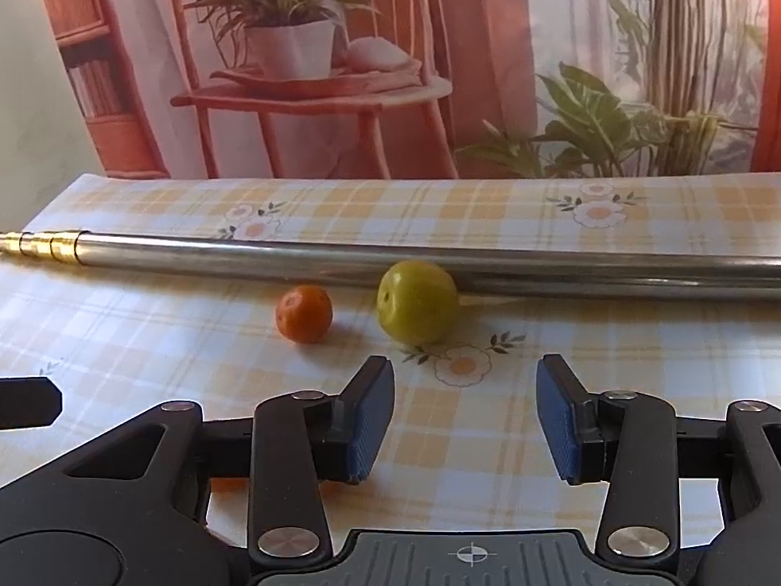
**To push the telescopic pole at 573,266 away from the small orange at 304,314, which side of the telescopic pole at 573,266 does my hand go on, right or left, from the camera's view?
(a) right
(b) left**
b

**If the goal is to get the telescopic pole at 573,266 farther from the photo's vertical midline, should I tap its right or left side?
(a) right
(b) left**
b

